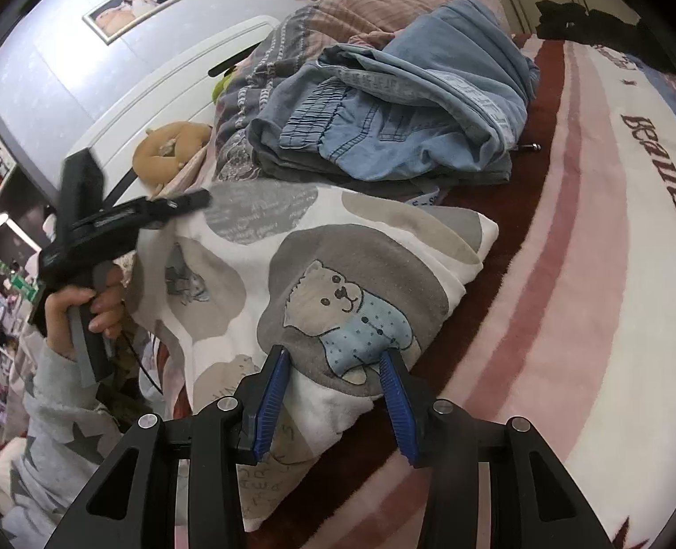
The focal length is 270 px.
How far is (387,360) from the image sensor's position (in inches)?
4.15

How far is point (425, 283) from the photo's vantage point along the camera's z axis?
0.12 m

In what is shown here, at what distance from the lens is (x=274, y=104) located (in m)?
0.27

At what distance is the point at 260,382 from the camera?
9.0 centimetres

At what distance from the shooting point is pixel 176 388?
0.814 feet

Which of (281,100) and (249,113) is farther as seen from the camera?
(249,113)

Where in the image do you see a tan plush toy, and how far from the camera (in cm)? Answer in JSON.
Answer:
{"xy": [173, 147], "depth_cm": 91.8}

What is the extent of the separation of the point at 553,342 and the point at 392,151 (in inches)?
7.67

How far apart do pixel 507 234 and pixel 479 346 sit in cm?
7.8

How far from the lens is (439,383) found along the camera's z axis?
12.1cm

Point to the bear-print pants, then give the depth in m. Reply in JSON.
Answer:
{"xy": [337, 267], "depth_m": 0.134}

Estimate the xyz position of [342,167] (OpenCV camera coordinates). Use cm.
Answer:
(0.4, -9.7, 23.4)

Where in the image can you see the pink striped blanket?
(572,293)

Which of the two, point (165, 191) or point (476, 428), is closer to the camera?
point (476, 428)

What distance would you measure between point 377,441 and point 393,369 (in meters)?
0.05

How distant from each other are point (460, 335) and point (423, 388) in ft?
0.18

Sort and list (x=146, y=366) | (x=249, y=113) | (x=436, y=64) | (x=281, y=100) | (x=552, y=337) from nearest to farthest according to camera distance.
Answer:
(x=552, y=337)
(x=436, y=64)
(x=281, y=100)
(x=249, y=113)
(x=146, y=366)

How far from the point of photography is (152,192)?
0.96m

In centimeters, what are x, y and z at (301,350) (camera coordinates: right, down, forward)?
(-1.6, 3.5, 11.9)

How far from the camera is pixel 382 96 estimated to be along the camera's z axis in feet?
0.75
